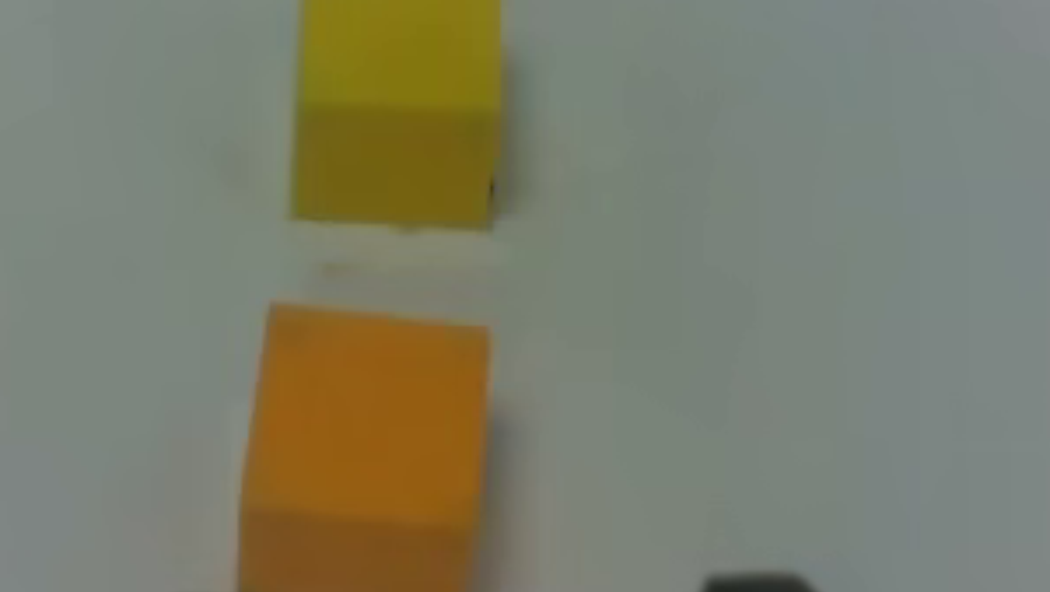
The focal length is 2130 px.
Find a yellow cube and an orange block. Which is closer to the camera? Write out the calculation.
Yellow cube: pixel (400, 78), depth ≈ 41.5 cm
Orange block: pixel (369, 436), depth ≈ 36.6 cm
Depths: 36.6 < 41.5
Closer to the camera: orange block
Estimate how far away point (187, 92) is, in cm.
46.3
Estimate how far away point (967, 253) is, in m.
0.45
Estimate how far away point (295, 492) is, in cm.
35.8
